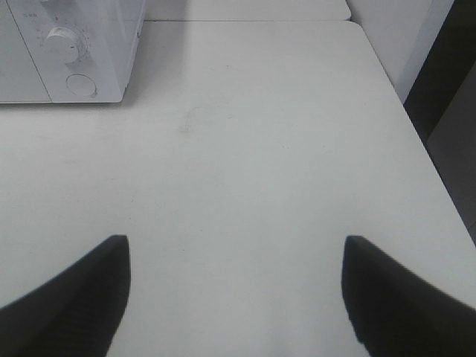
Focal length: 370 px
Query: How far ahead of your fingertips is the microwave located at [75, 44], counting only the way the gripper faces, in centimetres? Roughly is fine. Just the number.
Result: 34
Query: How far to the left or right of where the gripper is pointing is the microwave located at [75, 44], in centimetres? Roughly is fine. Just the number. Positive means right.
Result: -18
